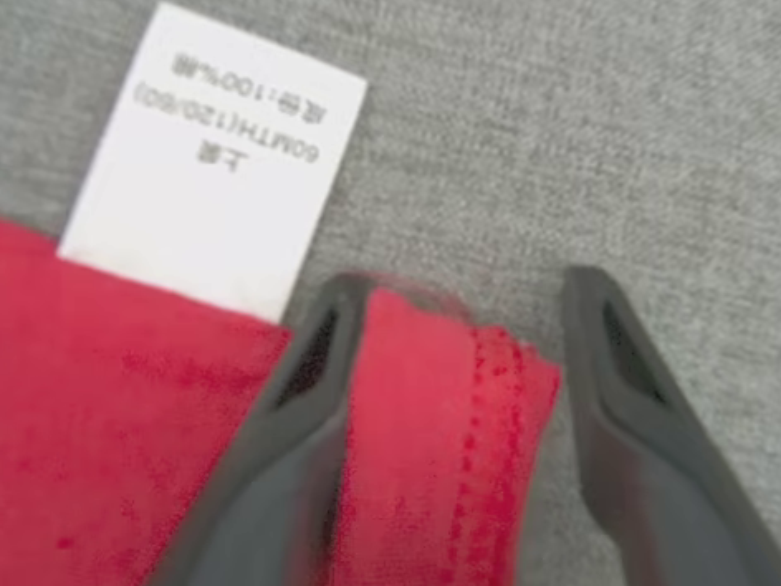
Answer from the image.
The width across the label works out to 2.6 centimeters.
